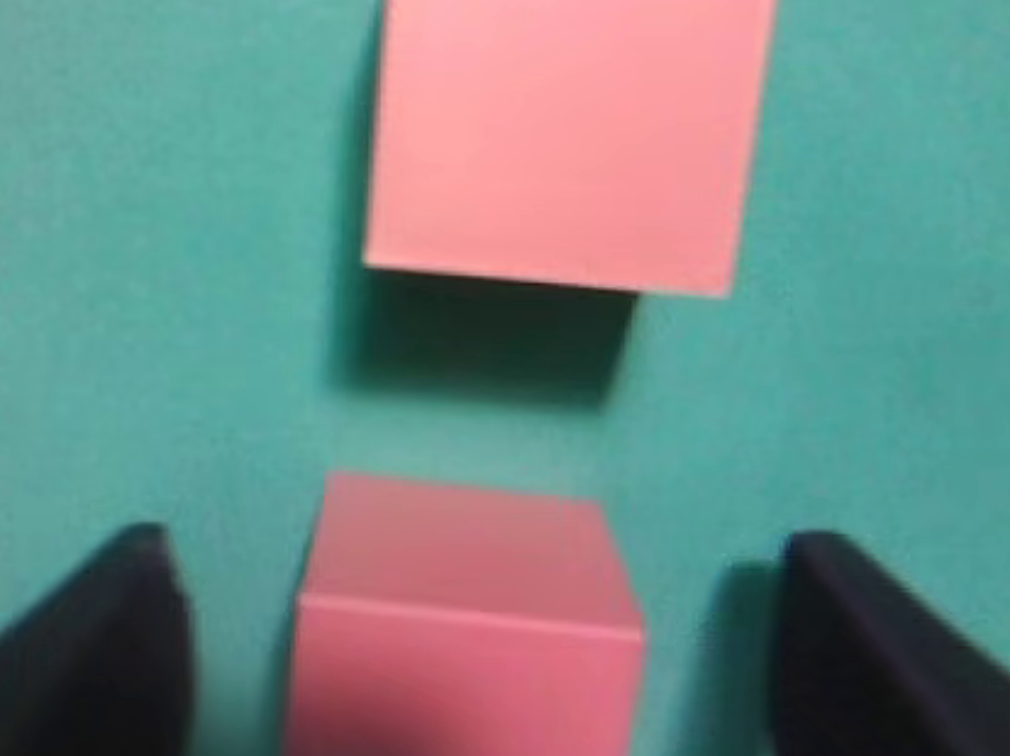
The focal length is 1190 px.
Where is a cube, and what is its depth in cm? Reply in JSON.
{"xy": [467, 666], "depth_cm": 10.3}
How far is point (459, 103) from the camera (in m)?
0.096
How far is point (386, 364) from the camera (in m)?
0.128
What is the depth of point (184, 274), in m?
0.125
